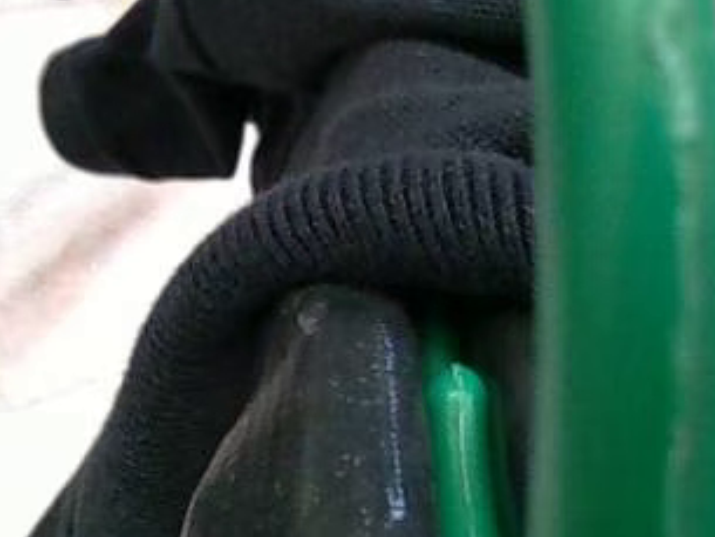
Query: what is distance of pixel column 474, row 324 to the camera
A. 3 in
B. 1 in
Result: A.
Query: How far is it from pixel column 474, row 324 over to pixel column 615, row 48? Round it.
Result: 1 in
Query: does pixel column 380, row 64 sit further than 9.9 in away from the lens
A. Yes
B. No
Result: B.
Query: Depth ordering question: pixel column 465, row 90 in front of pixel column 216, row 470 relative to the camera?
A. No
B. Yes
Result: A.
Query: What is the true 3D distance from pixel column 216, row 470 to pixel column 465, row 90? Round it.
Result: 2 in
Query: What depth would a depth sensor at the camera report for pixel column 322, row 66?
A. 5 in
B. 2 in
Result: A.
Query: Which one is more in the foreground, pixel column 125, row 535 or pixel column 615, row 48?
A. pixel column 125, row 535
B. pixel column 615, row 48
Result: B.
